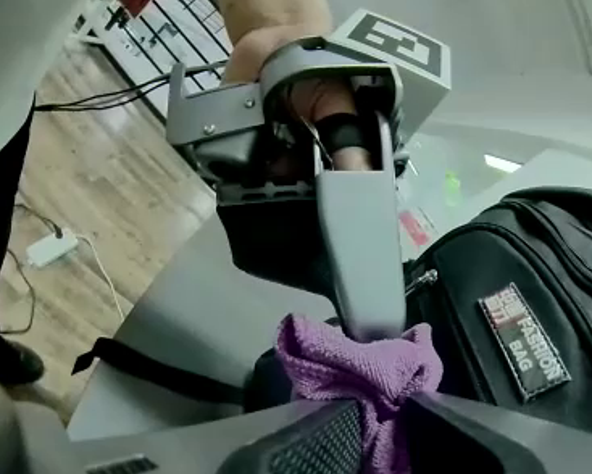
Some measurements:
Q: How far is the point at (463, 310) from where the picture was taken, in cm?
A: 10.6cm, roughly.
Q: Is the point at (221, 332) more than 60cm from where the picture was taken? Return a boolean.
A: false
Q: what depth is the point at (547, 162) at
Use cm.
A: Looks like 86.5cm.
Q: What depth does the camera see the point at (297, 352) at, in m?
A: Depth: 0.100m.
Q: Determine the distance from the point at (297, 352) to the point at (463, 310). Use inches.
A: approx 3.6in
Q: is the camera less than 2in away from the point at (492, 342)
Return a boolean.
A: false
